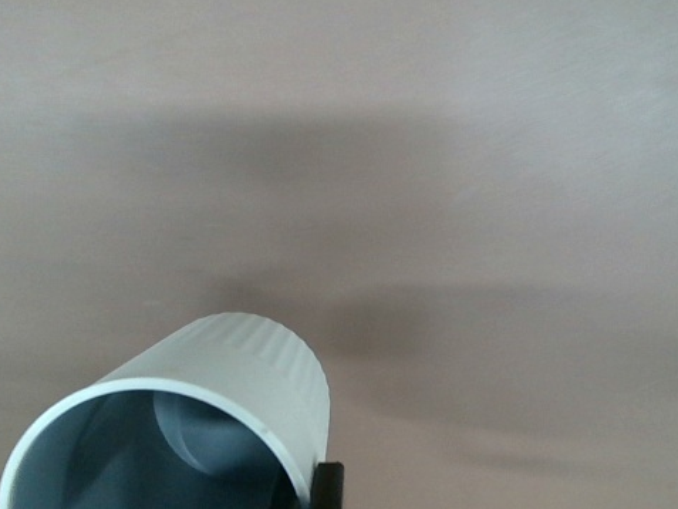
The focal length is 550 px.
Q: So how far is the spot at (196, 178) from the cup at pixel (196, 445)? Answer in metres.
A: I get 0.148 metres.
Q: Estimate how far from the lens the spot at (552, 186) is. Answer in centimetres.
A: 26.8 centimetres.
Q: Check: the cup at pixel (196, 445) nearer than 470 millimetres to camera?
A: Yes.
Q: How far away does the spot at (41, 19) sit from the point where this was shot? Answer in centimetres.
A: 29.9 centimetres from the camera.
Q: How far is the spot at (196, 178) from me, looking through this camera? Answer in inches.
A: It's about 11.9 inches away.
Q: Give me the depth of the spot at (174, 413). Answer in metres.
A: Somewhere near 0.215 metres.
